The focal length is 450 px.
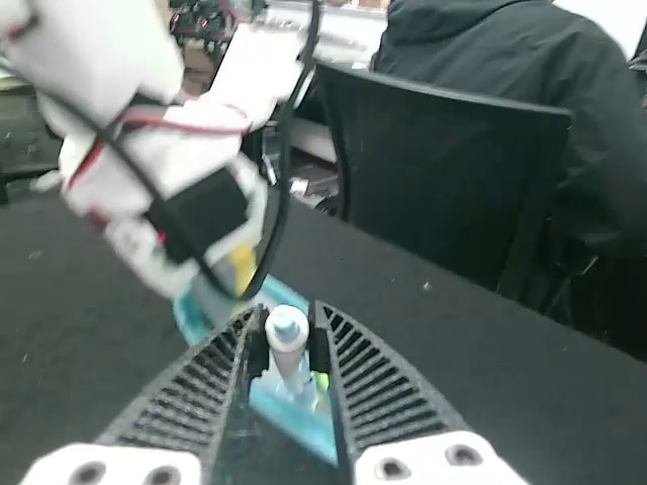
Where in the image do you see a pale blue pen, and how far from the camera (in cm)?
(286, 349), 12.6 cm

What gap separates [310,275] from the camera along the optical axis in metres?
0.467

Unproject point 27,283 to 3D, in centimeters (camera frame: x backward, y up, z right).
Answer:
(-40.7, -3.6, -27.0)

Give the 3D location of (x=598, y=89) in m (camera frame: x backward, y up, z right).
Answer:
(-0.580, 0.195, 0.340)

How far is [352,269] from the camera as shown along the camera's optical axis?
483mm

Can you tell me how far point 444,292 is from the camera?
1.522ft

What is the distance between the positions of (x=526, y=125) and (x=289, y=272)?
0.375 metres

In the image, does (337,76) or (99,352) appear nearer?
(99,352)

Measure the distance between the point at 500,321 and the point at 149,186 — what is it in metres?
0.365

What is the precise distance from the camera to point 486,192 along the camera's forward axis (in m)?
0.684

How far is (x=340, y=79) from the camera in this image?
0.731 meters

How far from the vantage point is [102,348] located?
1.152ft

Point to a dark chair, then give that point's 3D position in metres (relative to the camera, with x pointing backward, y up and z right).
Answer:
(446,172), at (-0.701, 0.109, 0.177)

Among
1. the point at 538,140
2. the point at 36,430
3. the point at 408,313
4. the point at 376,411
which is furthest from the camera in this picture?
the point at 538,140

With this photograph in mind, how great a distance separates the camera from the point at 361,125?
29.80 inches

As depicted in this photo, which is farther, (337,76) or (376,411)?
(337,76)

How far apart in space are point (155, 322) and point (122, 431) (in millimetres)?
320

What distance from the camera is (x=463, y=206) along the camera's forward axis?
717mm

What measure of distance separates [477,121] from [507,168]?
8.2 centimetres
